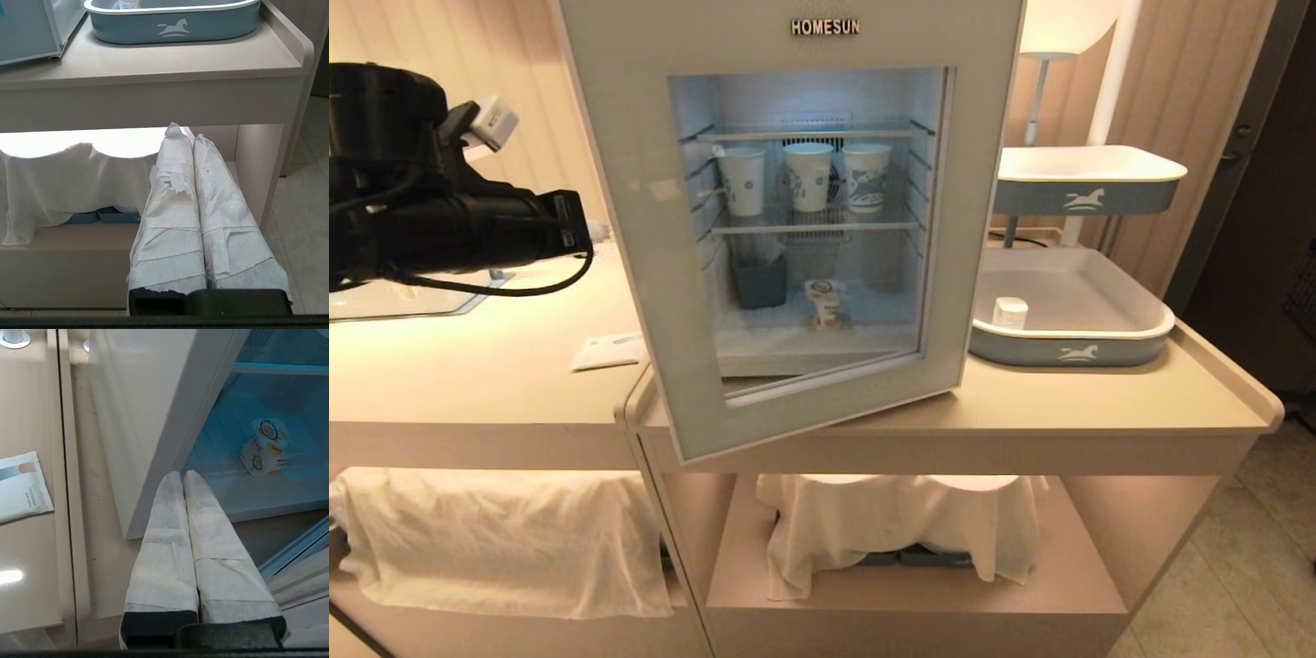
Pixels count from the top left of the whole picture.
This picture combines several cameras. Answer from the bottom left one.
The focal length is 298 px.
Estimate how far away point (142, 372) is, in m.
0.227
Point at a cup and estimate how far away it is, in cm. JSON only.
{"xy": [266, 450], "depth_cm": 38.7}
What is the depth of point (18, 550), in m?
0.360
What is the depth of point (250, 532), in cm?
45.1
